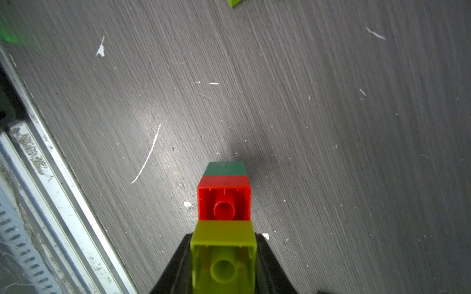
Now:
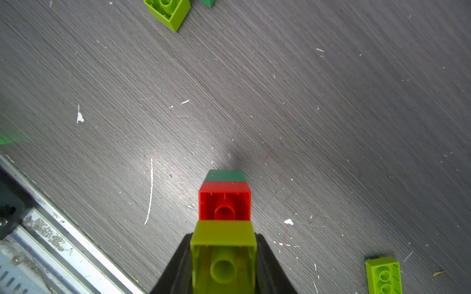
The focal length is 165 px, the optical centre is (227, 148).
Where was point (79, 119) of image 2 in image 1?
[99, 52]
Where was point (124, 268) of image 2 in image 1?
[98, 214]
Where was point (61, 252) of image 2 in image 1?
[40, 175]
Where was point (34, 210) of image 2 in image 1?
[24, 124]
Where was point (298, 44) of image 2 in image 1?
[344, 77]
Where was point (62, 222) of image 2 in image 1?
[50, 147]
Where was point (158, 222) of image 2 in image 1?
[145, 187]
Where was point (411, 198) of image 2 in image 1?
[379, 259]
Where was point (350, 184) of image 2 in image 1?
[334, 226]
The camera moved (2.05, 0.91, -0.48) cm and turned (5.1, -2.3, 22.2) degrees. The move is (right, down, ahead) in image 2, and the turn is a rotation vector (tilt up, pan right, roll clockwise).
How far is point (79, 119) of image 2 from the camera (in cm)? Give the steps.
In image 1: (99, 52)
Lens distortion: small, but non-square pixels can throw off triangulation
Depth ~ 19.7 cm
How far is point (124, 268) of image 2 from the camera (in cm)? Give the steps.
In image 1: (98, 214)
Lens distortion: small, but non-square pixels can throw off triangulation
Depth ~ 21.1 cm
